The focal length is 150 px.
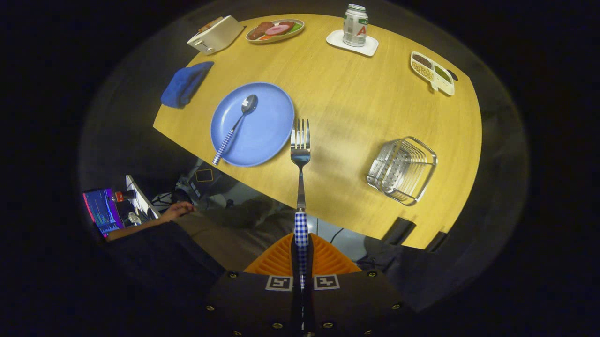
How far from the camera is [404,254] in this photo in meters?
0.833

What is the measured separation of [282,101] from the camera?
0.958ft

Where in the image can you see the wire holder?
[401, 170]

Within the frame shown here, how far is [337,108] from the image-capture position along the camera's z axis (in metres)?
0.288

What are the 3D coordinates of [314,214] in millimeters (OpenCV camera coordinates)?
(24, 95, 312)

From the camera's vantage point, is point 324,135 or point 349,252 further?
point 349,252

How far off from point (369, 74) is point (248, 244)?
0.555 metres

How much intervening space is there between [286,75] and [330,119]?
0.175 m

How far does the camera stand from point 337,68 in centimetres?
27.7

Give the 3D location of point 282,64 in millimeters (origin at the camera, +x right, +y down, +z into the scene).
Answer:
(-54, -326, 296)

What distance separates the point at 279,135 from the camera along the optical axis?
301 millimetres

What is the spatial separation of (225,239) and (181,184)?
1610 millimetres

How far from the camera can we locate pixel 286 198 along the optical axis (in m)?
0.316

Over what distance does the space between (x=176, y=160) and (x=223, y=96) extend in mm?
1294

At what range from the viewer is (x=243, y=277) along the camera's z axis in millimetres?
62

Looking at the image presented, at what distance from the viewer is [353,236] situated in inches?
42.52

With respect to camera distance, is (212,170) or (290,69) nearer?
(290,69)

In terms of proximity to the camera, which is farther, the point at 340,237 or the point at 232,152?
the point at 340,237
